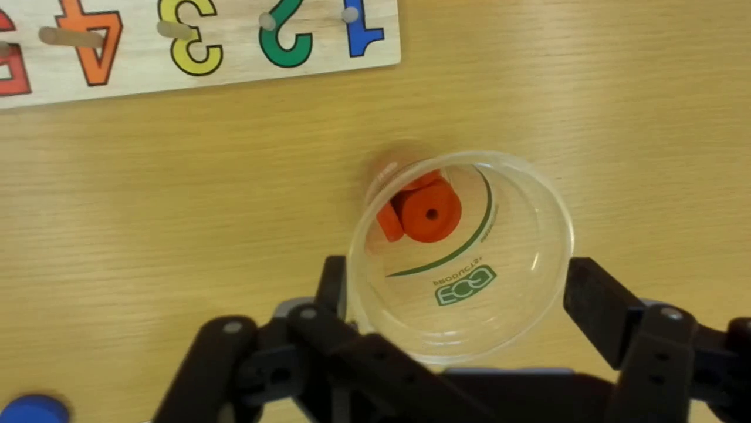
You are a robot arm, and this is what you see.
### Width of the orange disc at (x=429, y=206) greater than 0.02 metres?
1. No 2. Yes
2.

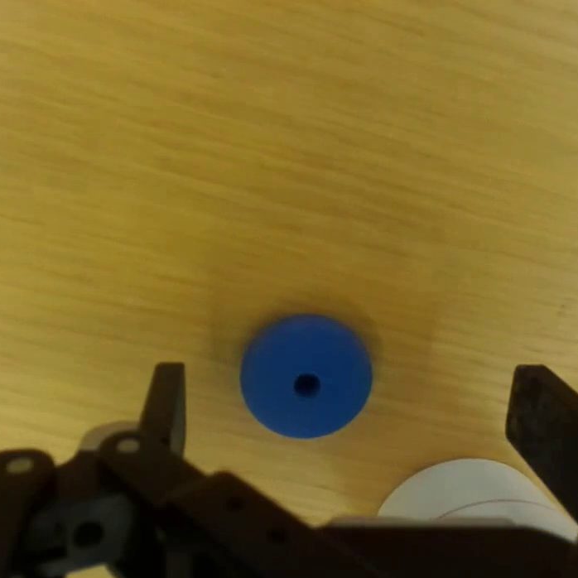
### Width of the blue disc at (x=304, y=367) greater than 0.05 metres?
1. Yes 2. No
2.

